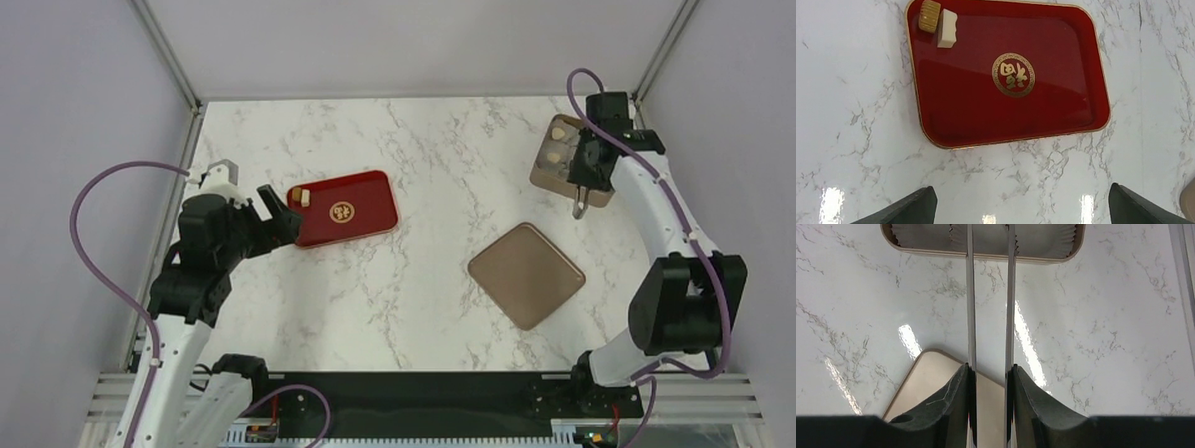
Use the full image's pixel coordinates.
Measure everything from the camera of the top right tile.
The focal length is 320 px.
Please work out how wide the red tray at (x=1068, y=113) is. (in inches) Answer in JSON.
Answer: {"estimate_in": 6.5}
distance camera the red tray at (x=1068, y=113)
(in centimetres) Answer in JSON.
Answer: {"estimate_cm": 40.9}
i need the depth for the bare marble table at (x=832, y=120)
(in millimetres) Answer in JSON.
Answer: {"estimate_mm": 302}
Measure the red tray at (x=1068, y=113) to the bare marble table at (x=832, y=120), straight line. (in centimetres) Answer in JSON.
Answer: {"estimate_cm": 26.4}
